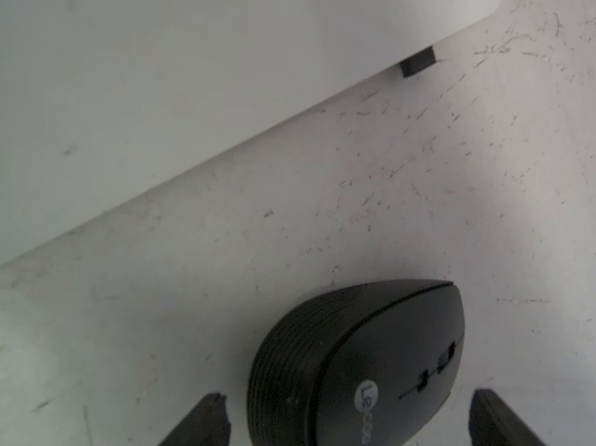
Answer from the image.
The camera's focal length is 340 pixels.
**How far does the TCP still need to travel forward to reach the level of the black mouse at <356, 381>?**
About 10 mm

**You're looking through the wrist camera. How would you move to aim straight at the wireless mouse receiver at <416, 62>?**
26 mm right, then 79 mm up

